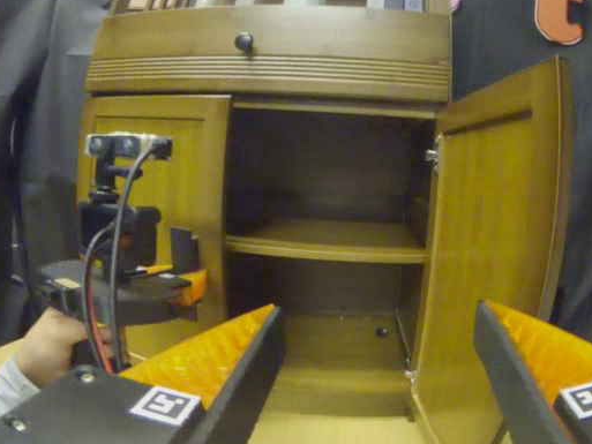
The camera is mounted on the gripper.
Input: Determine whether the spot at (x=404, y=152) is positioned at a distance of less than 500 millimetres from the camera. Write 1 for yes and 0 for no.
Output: 0
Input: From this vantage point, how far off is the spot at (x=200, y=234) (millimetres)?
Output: 529 millimetres
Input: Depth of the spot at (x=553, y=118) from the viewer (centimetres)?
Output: 18.7 centimetres
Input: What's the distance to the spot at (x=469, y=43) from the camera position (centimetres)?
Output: 79.2 centimetres
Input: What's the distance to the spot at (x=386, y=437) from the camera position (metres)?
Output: 0.531 metres
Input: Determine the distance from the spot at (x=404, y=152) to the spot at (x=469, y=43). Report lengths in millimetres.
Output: 405 millimetres
